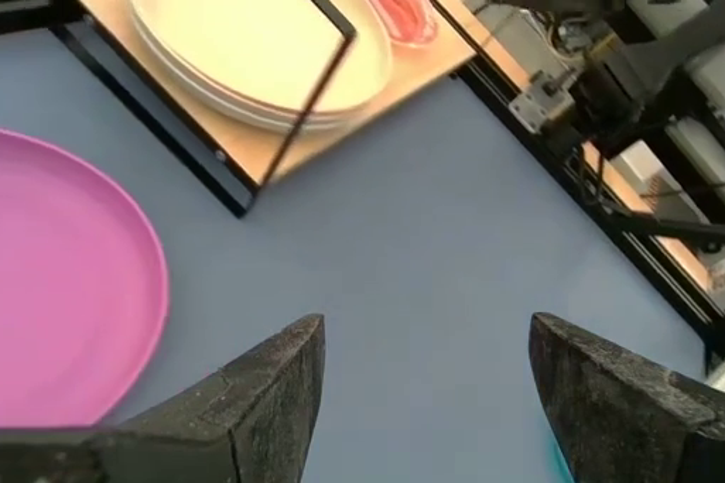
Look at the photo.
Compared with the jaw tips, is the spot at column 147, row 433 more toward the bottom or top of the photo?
bottom

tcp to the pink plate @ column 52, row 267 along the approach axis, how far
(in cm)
15.3

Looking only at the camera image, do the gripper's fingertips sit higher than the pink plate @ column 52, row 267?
no

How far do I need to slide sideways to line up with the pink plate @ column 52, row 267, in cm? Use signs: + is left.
21.1

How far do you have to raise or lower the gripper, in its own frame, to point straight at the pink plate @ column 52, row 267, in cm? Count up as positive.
-4.1

